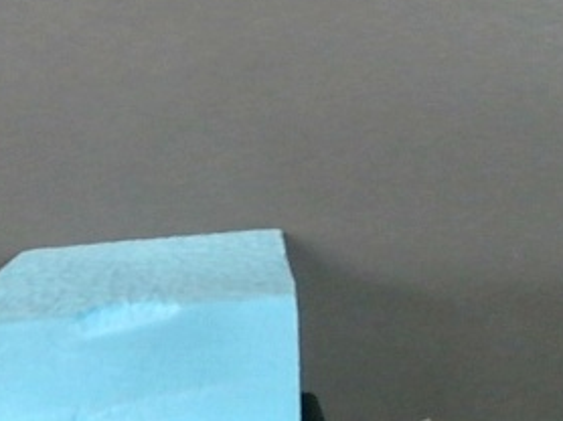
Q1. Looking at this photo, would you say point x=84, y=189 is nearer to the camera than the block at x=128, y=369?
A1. No

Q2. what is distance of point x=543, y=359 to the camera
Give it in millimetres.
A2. Its depth is about 190 mm.

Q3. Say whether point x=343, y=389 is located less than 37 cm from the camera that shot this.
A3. Yes

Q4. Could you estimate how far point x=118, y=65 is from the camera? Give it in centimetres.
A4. Point x=118, y=65 sits about 17 cm away.

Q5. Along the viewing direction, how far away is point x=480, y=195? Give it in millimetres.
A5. The depth is 184 mm.

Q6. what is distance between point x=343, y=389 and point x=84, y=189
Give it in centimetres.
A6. Looks like 8 cm.

